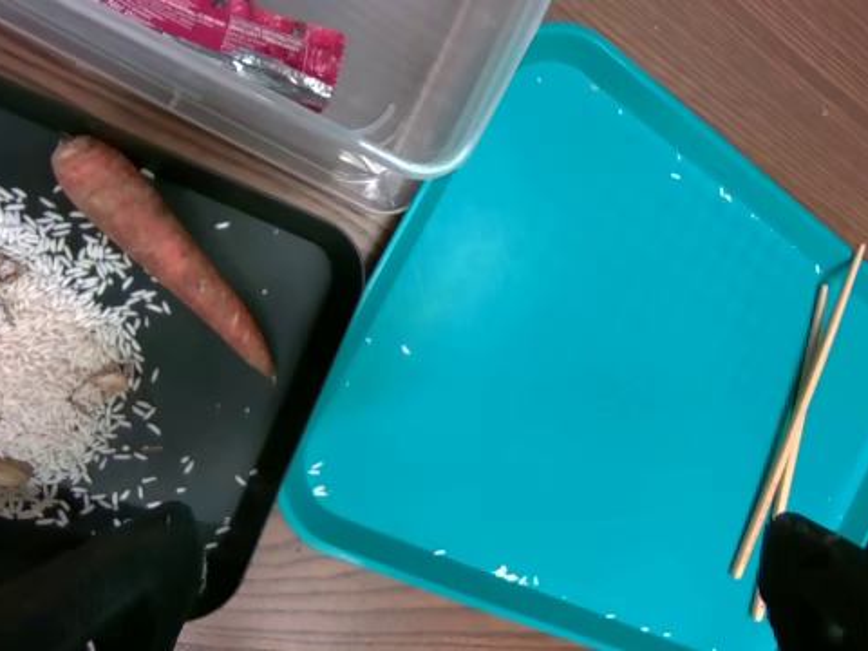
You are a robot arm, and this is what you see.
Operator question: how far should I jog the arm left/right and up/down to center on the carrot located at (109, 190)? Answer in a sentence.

To center the carrot located at (109, 190) on the tool axis, the gripper moves 15.0 centimetres to the left and 1.9 centimetres up.

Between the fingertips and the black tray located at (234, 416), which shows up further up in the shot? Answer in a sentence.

In the shot, the black tray located at (234, 416) appears further up.

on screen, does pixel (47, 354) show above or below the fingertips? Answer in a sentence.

In the image, pixel (47, 354) is above the fingertips.

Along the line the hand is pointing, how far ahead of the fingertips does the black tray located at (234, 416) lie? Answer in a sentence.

Depth-wise, along the approach, the black tray located at (234, 416) lies in front of the fingers by 16.5 centimetres.

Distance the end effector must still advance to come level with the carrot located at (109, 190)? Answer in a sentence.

Counting only the direction the gripper points, the carrot located at (109, 190) is ahead of the jaw tips by 16.2 centimetres.

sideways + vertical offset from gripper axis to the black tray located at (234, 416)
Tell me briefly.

You'd move 12.1 centimetres to the left and 9.1 centimetres down.

